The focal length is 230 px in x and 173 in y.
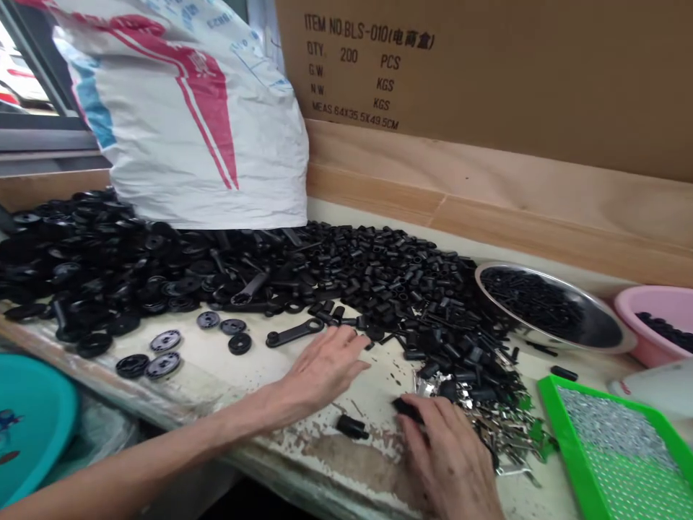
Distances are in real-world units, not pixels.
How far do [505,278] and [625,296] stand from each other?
22.3cm

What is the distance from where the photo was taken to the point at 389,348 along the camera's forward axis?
0.375 metres

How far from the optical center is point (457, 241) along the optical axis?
1.930ft

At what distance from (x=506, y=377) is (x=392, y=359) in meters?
0.172

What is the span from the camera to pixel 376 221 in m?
0.637

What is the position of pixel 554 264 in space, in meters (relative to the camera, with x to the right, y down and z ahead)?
(0.503, 0.015, 0.541)

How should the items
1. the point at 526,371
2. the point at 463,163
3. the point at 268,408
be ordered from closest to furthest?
the point at 268,408 < the point at 526,371 < the point at 463,163

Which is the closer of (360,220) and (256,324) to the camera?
(256,324)

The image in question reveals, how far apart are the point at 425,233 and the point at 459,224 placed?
8.5 centimetres

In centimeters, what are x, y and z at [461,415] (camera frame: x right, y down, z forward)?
(13.0, 23.3, 25.5)

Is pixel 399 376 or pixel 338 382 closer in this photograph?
pixel 338 382

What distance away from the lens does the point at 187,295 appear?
1.226 feet

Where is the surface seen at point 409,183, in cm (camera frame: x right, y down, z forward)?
(15.5, -25.0, 54.9)

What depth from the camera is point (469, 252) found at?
1.939ft

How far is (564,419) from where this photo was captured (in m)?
0.291

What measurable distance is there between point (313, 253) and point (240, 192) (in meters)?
0.213

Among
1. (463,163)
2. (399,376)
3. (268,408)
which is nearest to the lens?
(268,408)

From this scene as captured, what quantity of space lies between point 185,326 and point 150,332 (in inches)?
1.68

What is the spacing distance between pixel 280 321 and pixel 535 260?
61.6cm

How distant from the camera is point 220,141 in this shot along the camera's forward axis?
0.347 meters

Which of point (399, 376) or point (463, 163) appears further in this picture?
point (463, 163)

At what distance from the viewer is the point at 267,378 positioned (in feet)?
0.999

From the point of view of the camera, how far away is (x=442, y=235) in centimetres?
59.6
